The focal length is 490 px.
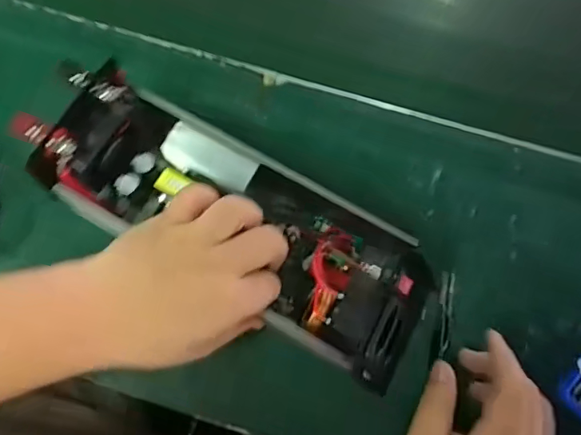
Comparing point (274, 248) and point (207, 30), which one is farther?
point (207, 30)

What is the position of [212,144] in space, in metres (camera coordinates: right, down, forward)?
(-0.058, -0.054, 0.351)

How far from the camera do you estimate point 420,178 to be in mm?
432

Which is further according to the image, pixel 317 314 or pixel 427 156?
pixel 427 156

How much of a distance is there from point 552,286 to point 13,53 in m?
0.493

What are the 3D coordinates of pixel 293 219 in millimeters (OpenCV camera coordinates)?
(1, 0, 400)

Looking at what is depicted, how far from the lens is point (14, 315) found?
0.917 ft

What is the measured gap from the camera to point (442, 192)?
1.405 ft

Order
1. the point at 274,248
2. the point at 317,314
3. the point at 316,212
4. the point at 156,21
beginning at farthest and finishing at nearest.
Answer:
the point at 156,21 → the point at 316,212 → the point at 317,314 → the point at 274,248

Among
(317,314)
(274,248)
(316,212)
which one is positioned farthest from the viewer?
(316,212)

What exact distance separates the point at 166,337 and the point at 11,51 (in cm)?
29.0

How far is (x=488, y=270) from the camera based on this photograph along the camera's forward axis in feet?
1.407

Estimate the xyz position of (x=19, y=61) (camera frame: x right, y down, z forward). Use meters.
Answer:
(-0.235, -0.135, 0.389)

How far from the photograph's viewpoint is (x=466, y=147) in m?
0.436

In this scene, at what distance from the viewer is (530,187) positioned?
0.432 m

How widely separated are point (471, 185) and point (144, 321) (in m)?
0.291

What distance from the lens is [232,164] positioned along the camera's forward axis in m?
0.353

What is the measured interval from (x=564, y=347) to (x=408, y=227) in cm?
14.4

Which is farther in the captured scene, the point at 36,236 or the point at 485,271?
the point at 485,271

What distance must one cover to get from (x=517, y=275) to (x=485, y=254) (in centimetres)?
3.1

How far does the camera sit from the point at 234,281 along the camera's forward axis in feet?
0.988

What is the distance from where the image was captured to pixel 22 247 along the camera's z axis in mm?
384

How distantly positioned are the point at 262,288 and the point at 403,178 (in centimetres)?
18.2
